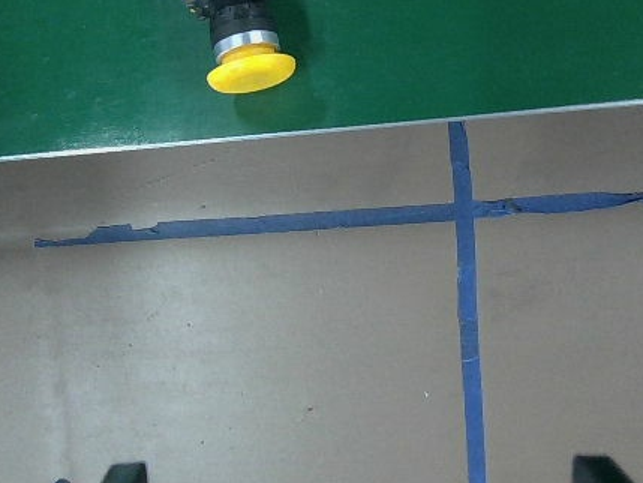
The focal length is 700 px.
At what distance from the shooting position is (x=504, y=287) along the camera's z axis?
390mm

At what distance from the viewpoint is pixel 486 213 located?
385 mm

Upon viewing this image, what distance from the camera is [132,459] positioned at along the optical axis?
1.364 feet

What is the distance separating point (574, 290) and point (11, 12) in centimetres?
32.2

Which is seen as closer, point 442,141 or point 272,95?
point 272,95

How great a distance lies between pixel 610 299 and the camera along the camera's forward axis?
0.39 metres

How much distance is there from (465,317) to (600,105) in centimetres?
13.9

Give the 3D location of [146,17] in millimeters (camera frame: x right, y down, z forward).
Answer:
(-81, -104, 317)

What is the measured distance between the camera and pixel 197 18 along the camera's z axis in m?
0.31

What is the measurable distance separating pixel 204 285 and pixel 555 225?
7.82 inches

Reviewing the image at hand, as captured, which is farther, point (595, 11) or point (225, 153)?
point (225, 153)

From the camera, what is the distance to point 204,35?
0.32m

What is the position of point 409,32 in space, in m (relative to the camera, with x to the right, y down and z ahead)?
(0.039, -0.093, 0.310)

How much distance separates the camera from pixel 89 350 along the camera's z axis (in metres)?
0.41

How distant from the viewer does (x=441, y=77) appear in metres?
0.31

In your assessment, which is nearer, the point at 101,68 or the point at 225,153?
the point at 101,68

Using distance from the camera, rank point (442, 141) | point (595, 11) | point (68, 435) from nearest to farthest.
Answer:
point (595, 11) → point (442, 141) → point (68, 435)

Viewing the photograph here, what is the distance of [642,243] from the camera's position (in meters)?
0.38

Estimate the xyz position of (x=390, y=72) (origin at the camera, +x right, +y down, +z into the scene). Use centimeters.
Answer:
(3.1, -7.6, 31.2)

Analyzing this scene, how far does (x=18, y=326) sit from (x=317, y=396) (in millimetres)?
181

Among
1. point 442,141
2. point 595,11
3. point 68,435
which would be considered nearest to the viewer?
point 595,11

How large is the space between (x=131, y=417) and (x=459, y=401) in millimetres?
192

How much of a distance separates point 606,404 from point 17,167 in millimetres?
361
